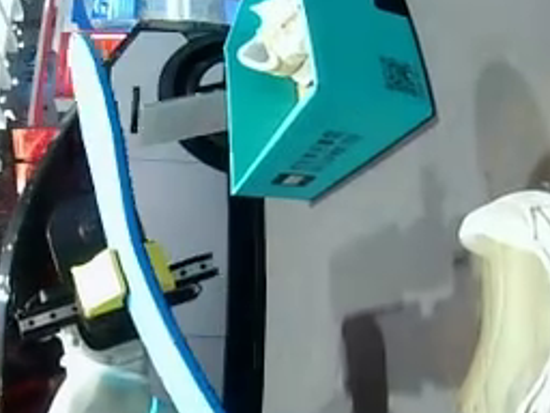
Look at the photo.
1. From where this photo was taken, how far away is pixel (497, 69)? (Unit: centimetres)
37.3 cm
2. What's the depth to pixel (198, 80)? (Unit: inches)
119.9 in
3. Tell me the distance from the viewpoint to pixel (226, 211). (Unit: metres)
2.826 m
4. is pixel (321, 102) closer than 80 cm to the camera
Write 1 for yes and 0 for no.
1
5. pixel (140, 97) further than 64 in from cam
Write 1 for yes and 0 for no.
1
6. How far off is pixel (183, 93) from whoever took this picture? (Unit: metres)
2.976 m
